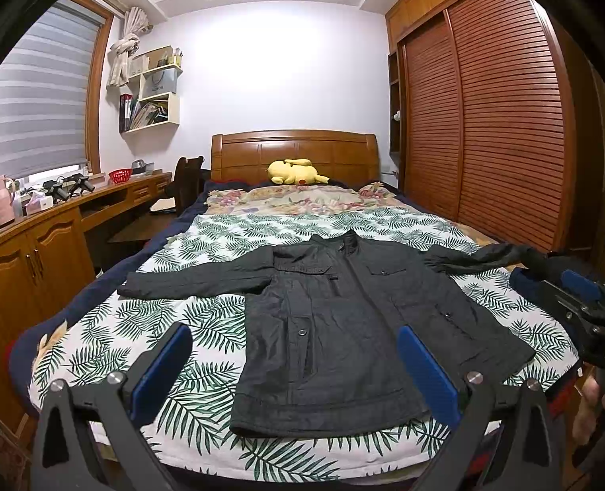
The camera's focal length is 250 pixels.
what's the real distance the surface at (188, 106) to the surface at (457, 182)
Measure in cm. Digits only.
219.1
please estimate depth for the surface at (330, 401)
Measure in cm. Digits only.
26.3
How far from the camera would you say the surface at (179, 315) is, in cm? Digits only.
45.5
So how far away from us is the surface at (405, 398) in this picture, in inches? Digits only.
9.8
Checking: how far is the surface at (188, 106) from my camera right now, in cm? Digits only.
178.3
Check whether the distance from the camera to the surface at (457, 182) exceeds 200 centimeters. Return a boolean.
false
